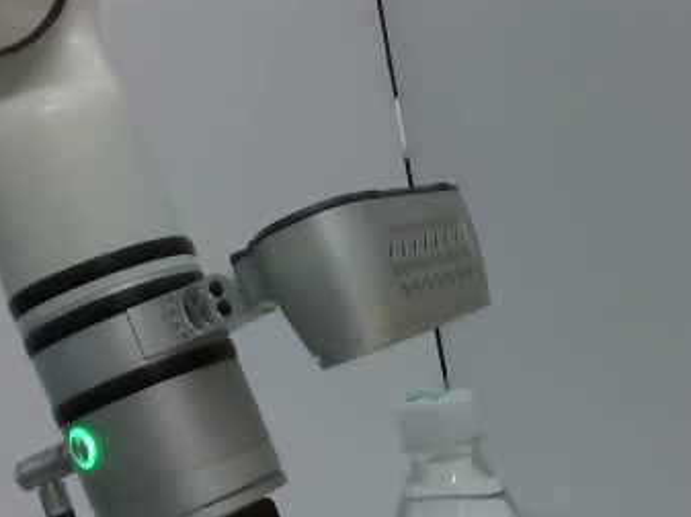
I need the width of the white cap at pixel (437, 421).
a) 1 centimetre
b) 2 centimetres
b
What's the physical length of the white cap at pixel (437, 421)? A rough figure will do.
3 centimetres
